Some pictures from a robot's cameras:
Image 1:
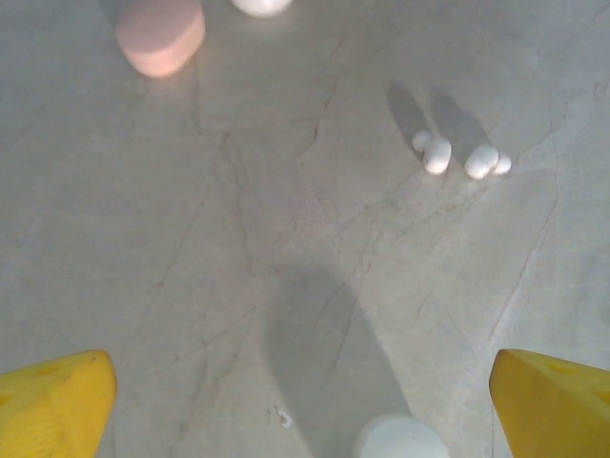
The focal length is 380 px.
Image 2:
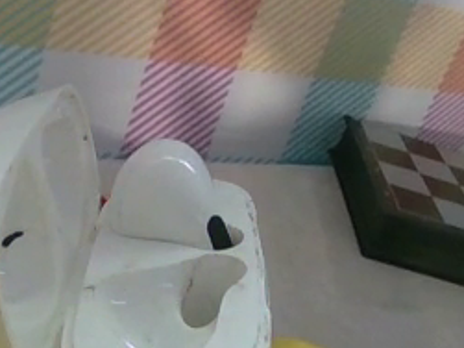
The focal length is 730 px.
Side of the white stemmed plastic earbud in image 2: left.
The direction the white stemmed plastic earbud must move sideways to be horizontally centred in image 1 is left.
